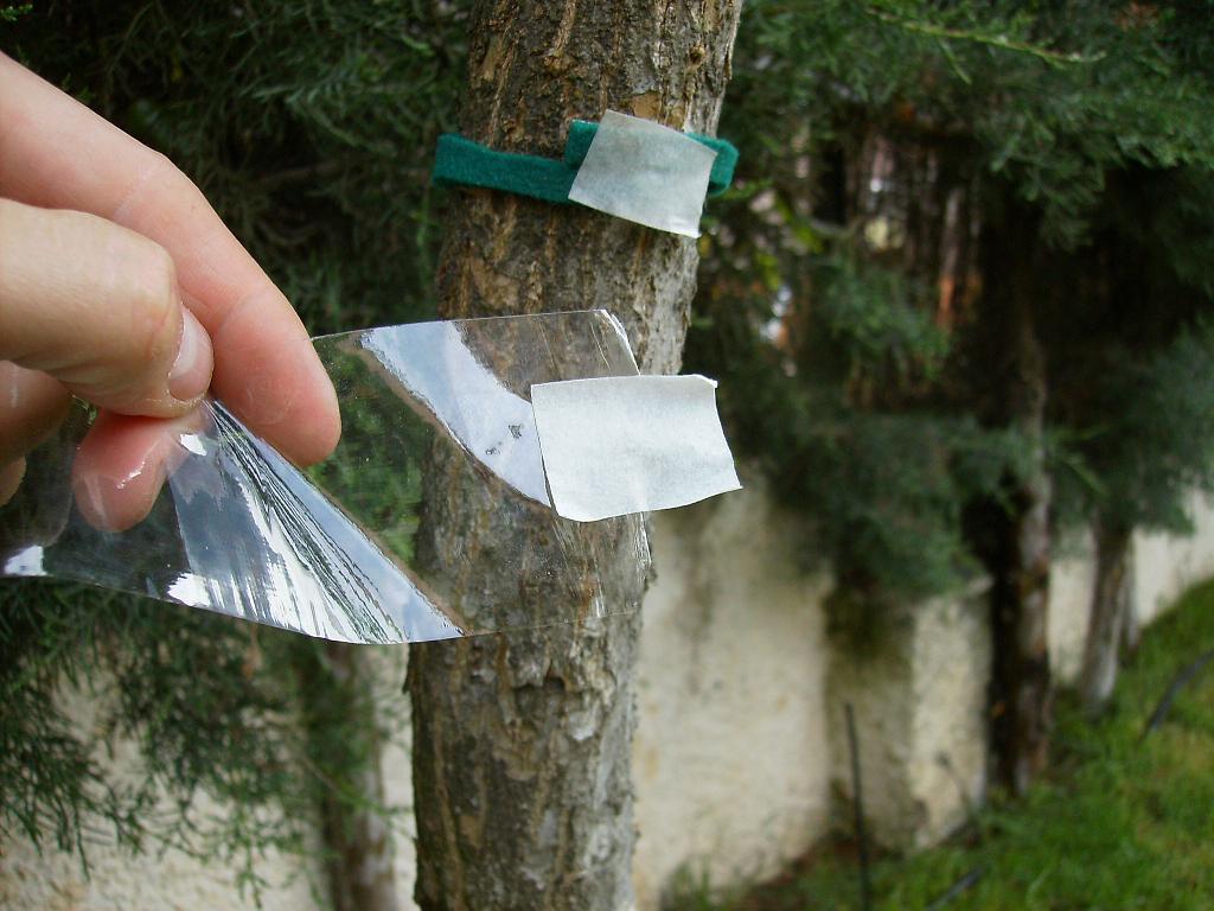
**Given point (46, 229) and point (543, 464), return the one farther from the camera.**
point (543, 464)

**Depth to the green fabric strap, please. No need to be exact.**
259 millimeters

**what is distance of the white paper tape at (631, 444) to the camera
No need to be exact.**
243 millimeters

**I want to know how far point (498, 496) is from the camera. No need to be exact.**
251 millimeters

